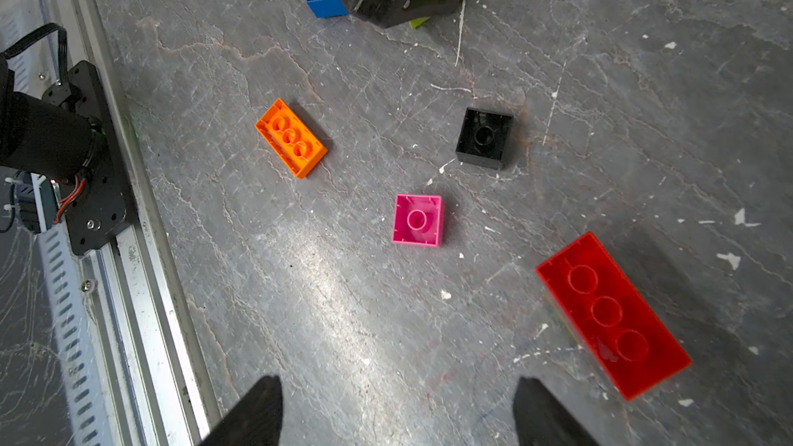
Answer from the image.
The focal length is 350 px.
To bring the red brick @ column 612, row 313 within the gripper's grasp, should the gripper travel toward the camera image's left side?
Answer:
no
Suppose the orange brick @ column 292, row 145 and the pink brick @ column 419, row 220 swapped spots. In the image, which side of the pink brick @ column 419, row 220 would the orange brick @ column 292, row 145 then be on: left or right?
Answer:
right
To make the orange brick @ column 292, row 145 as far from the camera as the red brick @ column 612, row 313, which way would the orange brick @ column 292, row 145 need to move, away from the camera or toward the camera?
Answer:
toward the camera
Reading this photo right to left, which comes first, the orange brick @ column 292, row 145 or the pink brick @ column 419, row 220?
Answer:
the pink brick
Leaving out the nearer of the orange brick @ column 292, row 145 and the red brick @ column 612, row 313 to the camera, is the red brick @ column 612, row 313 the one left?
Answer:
no
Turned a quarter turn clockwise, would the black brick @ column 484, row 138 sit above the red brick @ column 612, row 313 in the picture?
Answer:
yes
